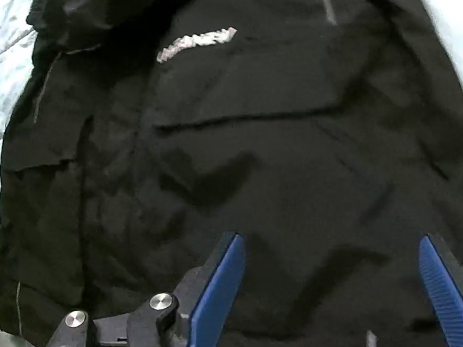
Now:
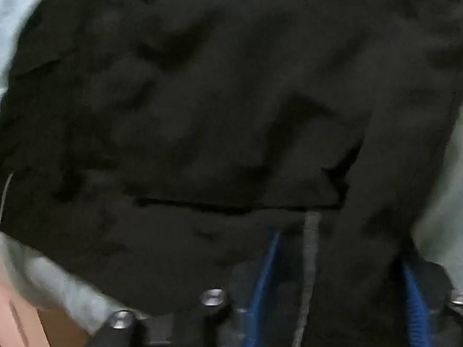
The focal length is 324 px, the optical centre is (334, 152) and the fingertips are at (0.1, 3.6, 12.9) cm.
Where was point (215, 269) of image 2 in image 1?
out of view
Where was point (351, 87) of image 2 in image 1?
[387, 237]
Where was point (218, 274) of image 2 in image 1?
out of view
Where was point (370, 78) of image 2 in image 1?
[402, 228]
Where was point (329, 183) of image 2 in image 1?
[389, 316]
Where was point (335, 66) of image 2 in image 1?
[373, 215]
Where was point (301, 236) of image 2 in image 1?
out of view
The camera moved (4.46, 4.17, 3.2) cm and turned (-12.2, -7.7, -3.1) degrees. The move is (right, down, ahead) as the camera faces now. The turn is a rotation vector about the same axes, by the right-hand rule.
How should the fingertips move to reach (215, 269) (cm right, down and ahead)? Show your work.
Match in image 1: out of view, so can't triangulate
Depth ≈ 15.4 cm
Right of the camera ≈ -6.3 cm
Down from the camera ≈ 6.2 cm
From the fingertips = (right, down, depth) - fingertips = (-6.3, 6.2, 15.4) - (0.1, 3.6, 12.9) = (-6.4, 2.6, 2.5) cm
Between the fingers? no
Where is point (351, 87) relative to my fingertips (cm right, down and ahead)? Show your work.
Match in image 1: (387, 237)
Lens distortion: small
Without the rotation = (387, 237) rotated by (12.2, 7.7, 3.1) degrees = (428, 171)
Disparity in y = 171 - 87 = 84 px
Pixels from centre = 171 - 152 = 19 px
Depth = (focal length × move down - pixels from centre × move ahead) / disparity = (324 × 4.17 - 19 × 3.2) / 84 = (1351.08 - 60.8) / 84 = 1290.28 / 84 = 15.4 cm
Right of the camera = (x - centre x) × depth / focal length = (351 - 334) × 15.4 / 324 = 0.8 cm
Down from the camera = (y - centre y) × depth / focal length = (87 - 152) × 15.4 / 324 = -3.1 cm
From the fingertips = (right, down, depth) - fingertips = (0.8, -3.1, 15.4) - (0.1, 3.6, 12.9) = (0.7, -6.7, 2.5) cm
Between the fingers? no
